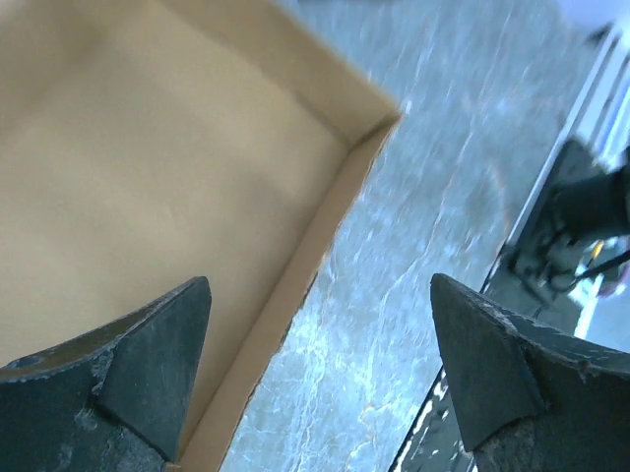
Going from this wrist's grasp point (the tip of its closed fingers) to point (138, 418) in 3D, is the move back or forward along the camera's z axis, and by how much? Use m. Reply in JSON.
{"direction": "back", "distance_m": 0.058}

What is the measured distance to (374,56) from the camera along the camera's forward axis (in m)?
0.340

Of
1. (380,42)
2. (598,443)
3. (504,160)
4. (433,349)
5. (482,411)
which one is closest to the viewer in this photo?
(598,443)

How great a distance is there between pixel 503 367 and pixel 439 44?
37.1 centimetres

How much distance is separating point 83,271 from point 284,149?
0.153 metres

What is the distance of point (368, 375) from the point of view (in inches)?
10.93

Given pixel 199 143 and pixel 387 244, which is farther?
pixel 387 244

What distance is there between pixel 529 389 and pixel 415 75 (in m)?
0.336

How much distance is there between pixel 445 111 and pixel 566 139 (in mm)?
176

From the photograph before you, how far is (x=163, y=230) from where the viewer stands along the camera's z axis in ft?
0.784

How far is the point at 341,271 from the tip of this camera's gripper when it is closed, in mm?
137

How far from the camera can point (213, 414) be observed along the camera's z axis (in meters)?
0.220

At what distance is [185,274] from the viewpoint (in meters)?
0.239

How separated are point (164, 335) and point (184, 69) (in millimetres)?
220

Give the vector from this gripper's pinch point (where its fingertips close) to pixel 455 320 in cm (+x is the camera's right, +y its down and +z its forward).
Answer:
(4.4, 0.7, -2.9)

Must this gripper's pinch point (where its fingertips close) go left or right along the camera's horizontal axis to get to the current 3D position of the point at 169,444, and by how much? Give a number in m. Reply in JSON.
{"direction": "left", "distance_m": 0.041}

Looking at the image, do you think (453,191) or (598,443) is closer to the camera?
(598,443)

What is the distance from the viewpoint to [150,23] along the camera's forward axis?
10.33 inches

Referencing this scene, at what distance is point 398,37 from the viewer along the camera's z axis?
35.7 cm

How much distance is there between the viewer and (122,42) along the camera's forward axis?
252 millimetres

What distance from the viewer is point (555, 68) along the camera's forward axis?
452 millimetres

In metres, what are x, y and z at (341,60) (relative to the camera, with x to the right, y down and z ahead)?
(0.013, -0.114, 0.249)

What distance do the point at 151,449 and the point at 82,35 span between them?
25.8cm

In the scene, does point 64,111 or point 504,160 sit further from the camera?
point 504,160

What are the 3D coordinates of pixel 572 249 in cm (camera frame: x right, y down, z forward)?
(24.8, 1.4, 37.6)

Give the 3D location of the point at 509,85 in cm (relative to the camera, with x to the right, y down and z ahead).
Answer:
(20.3, -16.2, 41.1)

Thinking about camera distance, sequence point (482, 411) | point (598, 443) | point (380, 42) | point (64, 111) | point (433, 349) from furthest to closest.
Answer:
1. point (380, 42)
2. point (433, 349)
3. point (64, 111)
4. point (482, 411)
5. point (598, 443)
